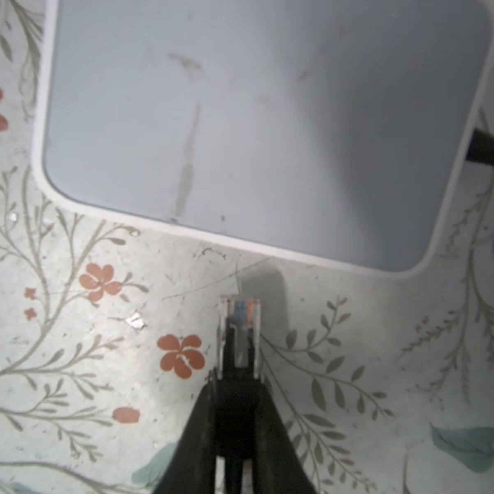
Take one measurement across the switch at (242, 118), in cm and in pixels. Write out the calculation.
Physical size ≈ 10.7 cm
Edge pixels: (38, 98), (469, 141)
Size in pixels = √((469 − 38)² + (141 − 98)²) = 433 px
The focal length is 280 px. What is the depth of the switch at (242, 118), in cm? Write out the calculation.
Depth = focal length × physical size ÷ size in pixels = 280 × 10.7 ÷ 433 = 6.9 cm
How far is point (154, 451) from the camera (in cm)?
10.3
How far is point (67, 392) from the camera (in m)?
0.10
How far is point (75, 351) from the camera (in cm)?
9.5
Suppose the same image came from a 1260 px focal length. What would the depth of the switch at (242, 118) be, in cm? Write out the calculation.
Depth = focal length × physical size ÷ size in pixels = 1260 × 10.7 ÷ 433 = 31.1 cm
